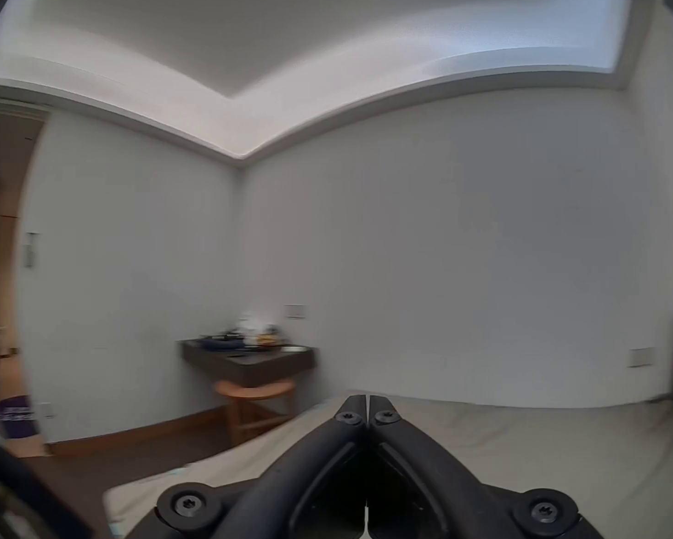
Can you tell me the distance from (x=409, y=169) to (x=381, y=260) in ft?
1.920

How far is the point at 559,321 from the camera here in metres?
0.944

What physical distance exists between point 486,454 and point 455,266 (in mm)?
928

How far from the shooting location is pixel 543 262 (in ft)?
3.344

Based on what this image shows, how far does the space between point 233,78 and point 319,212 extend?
4.333ft

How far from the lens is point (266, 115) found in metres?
2.074

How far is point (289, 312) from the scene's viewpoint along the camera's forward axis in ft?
6.368

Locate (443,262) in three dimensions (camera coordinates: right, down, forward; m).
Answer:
(0.572, -0.042, 1.329)

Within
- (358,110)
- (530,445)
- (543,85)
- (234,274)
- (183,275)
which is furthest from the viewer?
(234,274)

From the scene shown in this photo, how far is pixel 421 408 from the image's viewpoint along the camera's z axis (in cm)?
119.5

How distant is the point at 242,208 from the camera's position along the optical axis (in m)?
2.402

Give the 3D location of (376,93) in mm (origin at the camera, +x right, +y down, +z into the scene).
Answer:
(240, -1245, 1572)

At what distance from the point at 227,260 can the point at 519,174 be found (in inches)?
91.79

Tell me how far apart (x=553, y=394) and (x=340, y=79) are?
2452 mm

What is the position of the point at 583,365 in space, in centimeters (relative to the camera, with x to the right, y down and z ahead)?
(120.1, 46.8, 83.1)

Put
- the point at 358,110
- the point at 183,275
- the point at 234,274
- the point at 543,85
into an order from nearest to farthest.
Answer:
1. the point at 543,85
2. the point at 358,110
3. the point at 183,275
4. the point at 234,274

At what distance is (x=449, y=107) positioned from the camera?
1353mm

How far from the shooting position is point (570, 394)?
84.5cm

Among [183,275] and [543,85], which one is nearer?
[543,85]

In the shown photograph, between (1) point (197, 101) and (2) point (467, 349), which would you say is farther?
(1) point (197, 101)

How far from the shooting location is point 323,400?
1716 millimetres

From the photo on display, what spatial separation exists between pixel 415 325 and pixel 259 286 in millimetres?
1346

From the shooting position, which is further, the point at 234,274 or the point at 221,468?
the point at 234,274
